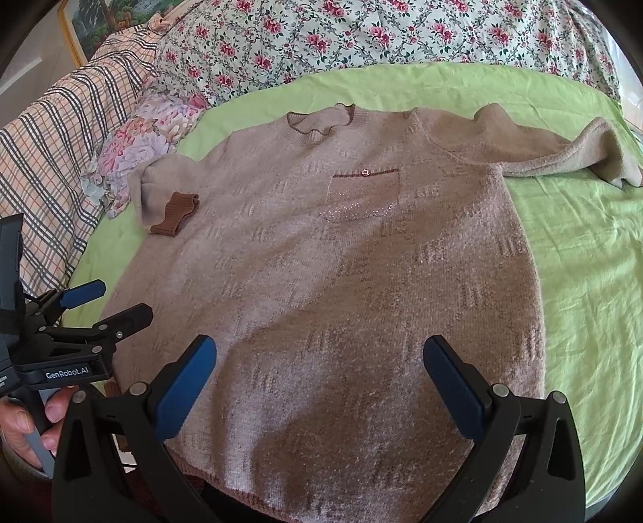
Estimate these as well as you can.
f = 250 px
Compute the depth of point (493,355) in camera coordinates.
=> 0.10 metres.
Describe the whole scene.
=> A beige knitted sweater is spread out on a light green sheet, with one sleeve folded in and the other stretched out to the right. Floral and checked fabrics lie around the top and left edges. Black gripper jaws with blue pads are in the foreground, and a hand is holding a black device at the lower left.
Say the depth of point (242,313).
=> Maybe 0.19 metres.
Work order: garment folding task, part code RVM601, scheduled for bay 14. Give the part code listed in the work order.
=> The part code listed is RVM601.
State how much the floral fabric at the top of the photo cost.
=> I can't tell what the floral fabric cost from a photo.
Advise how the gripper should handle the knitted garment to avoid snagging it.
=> Grip gently and avoid pulling threads.
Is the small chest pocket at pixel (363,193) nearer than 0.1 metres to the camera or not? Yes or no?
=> No.
